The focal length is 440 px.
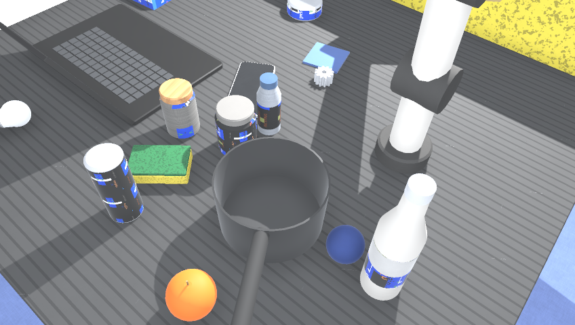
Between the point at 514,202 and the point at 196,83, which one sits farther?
the point at 196,83

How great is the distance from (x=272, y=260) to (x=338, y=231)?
10.7 cm

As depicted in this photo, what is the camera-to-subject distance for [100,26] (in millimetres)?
1009

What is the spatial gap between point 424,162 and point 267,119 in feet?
0.932

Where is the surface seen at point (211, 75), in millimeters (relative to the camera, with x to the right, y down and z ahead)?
(-158, -183, 926)

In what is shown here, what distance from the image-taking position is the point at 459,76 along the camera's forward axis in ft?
2.128

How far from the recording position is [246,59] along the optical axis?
96.3 centimetres

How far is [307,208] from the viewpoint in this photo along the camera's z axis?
2.340ft

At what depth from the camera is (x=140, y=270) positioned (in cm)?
64.0

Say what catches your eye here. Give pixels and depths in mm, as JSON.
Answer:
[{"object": "sponge", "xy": [161, 164], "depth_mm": 732}, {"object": "jar", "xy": [234, 122], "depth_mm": 710}, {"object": "gear", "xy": [323, 76], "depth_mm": 897}]

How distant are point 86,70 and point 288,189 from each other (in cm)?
50.6

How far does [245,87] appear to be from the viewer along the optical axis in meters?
0.893

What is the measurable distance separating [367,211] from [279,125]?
231 millimetres

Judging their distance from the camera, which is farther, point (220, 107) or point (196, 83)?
point (196, 83)

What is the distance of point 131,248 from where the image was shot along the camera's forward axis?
26.11 inches

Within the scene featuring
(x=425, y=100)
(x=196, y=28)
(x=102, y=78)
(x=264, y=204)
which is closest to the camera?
(x=425, y=100)

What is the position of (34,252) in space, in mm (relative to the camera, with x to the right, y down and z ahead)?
(-375, 134, 654)

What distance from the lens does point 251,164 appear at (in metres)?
0.720
